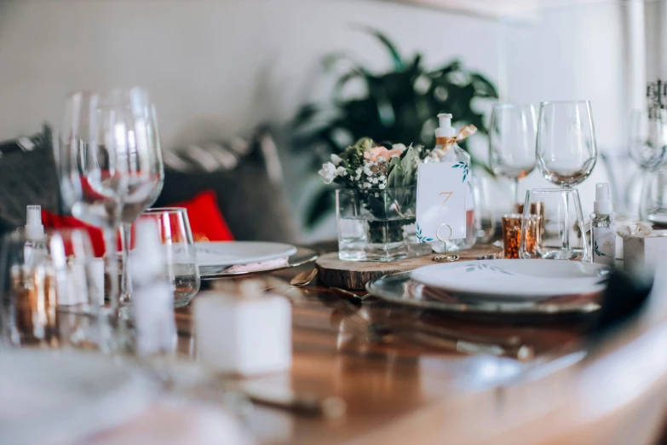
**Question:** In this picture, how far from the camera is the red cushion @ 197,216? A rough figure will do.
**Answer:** 2.3 metres

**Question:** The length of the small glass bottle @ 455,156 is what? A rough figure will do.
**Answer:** 0.2 metres

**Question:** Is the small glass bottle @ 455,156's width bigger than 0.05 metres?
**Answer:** Yes

